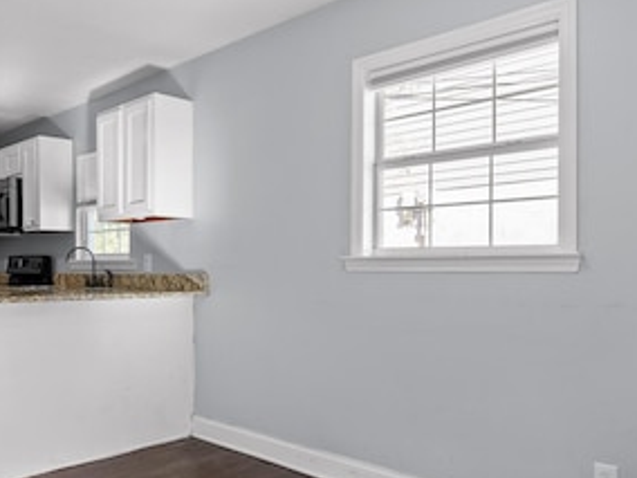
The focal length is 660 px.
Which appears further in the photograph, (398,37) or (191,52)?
(191,52)

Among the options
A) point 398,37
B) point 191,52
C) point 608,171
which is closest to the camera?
point 608,171

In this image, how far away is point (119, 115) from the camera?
418 centimetres

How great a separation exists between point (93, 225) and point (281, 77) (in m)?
2.30

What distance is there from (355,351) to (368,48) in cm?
144

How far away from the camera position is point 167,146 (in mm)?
3983

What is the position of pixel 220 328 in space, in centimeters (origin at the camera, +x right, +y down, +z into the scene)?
(-59, 54, 389)

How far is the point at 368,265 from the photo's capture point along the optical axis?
3.22 m

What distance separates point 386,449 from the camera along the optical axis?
312 cm

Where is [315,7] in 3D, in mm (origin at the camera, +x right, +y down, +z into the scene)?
(-46, -1161, 3499)

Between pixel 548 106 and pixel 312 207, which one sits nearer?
pixel 548 106

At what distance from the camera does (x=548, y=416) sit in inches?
105

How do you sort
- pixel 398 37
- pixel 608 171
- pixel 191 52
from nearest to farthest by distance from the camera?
pixel 608 171
pixel 398 37
pixel 191 52

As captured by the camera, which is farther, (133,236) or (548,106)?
(133,236)

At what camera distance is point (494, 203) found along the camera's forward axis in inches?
115

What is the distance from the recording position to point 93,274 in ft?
15.7

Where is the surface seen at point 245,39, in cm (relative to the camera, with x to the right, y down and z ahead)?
(-44, -113, 386)

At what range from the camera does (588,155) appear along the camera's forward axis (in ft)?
8.67

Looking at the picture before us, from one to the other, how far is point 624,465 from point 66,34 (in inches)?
132

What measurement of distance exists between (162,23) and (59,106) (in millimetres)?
2055

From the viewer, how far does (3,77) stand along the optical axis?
14.4 ft

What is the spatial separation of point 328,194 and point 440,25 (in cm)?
90

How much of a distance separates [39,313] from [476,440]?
6.95ft
